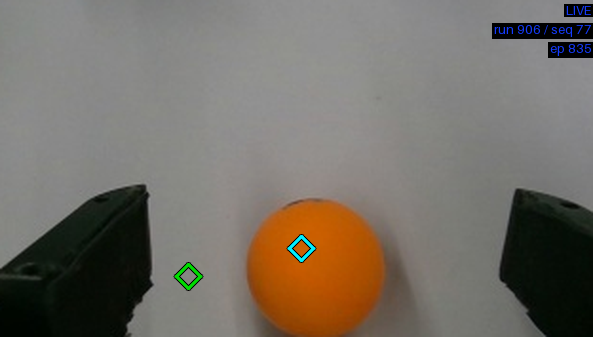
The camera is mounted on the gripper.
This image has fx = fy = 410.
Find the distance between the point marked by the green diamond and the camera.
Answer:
14.5 centimetres
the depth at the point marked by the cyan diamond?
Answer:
11.1 centimetres
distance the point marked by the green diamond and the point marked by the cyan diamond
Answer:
5.4 centimetres
